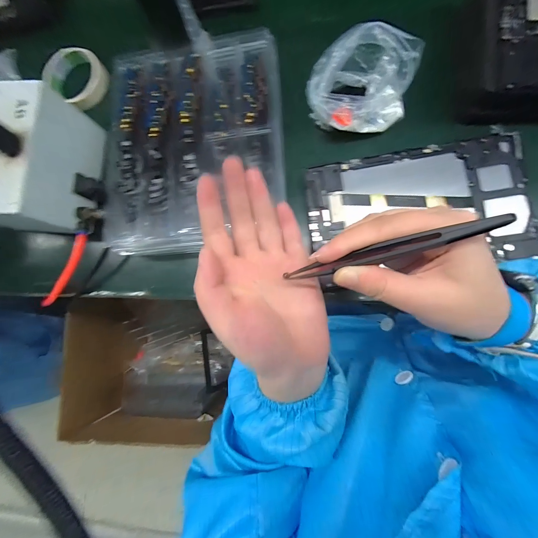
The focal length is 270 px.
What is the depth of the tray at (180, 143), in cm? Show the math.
Endpoints: (190, 47), (190, 252)
Real size ≈ 27.1 cm
Apparent size = 252 - 47 = 205 px
Distance from the camera = focal length · real size / apparent size = 270 · 27.1 / 205 = 35.7 cm
